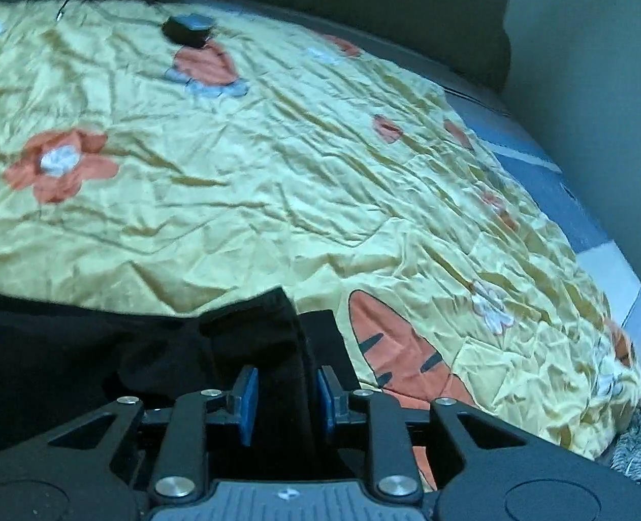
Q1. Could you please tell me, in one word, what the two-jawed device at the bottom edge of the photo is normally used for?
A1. Gripping

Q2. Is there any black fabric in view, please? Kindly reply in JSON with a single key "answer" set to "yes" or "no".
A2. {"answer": "yes"}

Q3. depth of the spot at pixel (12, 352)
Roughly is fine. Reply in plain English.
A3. Close to 129mm.

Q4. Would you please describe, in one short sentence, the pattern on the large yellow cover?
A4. It has orange and white flowers and an orange carrot-like shape printed on it.

